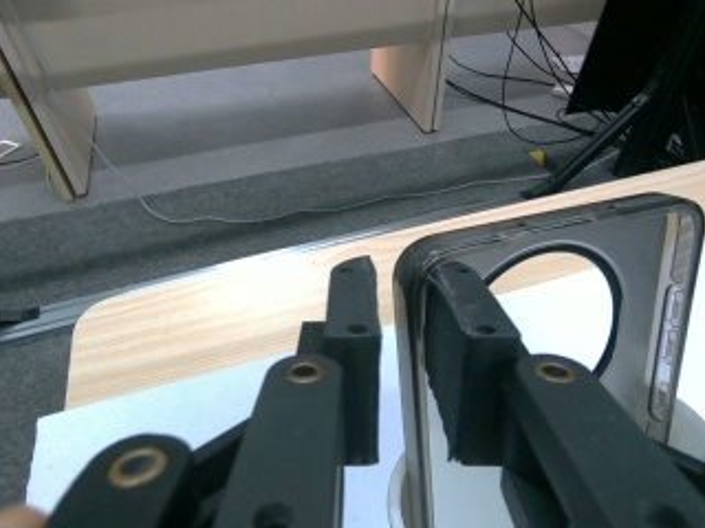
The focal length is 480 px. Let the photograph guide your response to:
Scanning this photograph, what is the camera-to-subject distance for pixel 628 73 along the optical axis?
52.71 inches

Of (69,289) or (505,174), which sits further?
(505,174)

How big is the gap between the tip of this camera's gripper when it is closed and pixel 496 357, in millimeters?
42

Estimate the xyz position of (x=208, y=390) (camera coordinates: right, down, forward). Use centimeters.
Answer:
(-7.6, 6.7, 25.5)

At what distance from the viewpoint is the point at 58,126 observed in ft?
4.73

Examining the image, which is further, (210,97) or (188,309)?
(210,97)

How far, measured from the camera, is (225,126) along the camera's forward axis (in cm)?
185.6

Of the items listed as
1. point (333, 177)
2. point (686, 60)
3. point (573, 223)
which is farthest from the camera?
point (333, 177)

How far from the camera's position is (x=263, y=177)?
1602 millimetres

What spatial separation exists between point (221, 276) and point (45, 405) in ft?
3.03

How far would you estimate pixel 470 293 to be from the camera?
0.274 feet

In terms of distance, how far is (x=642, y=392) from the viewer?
0.437 feet

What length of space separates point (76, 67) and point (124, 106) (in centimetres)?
74.0

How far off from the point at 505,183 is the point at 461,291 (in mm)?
1552

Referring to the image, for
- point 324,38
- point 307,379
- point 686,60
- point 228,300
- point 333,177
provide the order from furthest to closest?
point 333,177 → point 324,38 → point 686,60 → point 228,300 → point 307,379

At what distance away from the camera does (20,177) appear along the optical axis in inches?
64.07

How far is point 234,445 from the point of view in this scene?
6.9cm

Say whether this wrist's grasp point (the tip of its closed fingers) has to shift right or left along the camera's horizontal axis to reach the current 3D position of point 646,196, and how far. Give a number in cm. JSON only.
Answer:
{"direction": "right", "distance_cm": 6.1}

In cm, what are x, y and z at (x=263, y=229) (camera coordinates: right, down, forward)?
(-26.0, -10.0, 140.9)

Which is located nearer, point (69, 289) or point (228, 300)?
point (228, 300)

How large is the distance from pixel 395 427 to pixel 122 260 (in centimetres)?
128.3

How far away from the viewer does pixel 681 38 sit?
1.18 m

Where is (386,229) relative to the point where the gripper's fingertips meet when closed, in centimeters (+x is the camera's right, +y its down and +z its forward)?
(8.9, -10.7, 128.1)

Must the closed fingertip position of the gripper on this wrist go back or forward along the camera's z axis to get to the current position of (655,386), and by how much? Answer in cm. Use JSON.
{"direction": "forward", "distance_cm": 2.1}

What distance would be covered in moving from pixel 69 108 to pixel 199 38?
1.805 ft

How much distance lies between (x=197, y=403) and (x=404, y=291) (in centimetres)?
19.5

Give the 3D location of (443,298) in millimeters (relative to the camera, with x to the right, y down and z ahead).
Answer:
(16, 6, 82)
